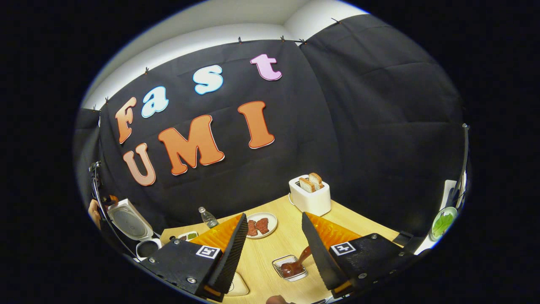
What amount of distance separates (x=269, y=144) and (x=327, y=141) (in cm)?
41.5

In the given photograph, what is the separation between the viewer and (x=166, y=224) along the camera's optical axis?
26.92 inches

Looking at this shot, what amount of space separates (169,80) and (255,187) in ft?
3.228

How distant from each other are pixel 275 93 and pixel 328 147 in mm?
548

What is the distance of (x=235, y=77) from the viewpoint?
27.37 inches

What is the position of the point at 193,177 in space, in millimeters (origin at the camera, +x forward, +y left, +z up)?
(691, 452, -145)

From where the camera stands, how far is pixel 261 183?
82.1 centimetres

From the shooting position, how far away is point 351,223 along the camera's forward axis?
43.2 cm

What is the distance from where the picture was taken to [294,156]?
87.6 cm

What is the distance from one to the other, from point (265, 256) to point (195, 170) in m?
0.613

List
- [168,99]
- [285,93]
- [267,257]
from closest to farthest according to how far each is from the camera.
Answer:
[267,257], [168,99], [285,93]

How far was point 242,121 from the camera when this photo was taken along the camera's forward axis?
0.743 meters

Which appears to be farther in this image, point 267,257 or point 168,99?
point 168,99

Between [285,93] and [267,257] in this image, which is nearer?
[267,257]

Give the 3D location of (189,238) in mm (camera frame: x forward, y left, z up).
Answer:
(522, 456, -533)

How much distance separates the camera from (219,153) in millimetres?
731

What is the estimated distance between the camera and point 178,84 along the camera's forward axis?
0.584m

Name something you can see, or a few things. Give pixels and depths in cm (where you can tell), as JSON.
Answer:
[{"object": "cooker", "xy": [137, 230]}, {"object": "wooden table", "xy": [358, 219], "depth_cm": 43.1}, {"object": "water bottle", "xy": [207, 218]}, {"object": "toaster", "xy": [310, 196], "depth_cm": 51.4}, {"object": "wire chopstick holder", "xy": [290, 268]}]
